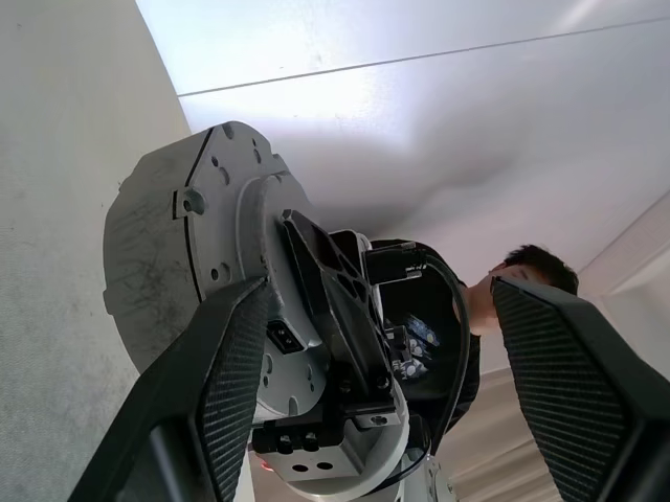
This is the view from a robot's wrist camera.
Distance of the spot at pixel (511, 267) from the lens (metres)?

0.85 m or so.

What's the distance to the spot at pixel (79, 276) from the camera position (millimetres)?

It's 239 mm away.

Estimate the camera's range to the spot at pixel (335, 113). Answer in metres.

I'd say 0.79 m.

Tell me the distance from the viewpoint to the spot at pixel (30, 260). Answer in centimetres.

About 20 cm from the camera.

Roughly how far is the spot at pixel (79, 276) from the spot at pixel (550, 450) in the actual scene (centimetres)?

Roughly 25 cm.

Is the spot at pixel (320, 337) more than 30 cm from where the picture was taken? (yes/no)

no

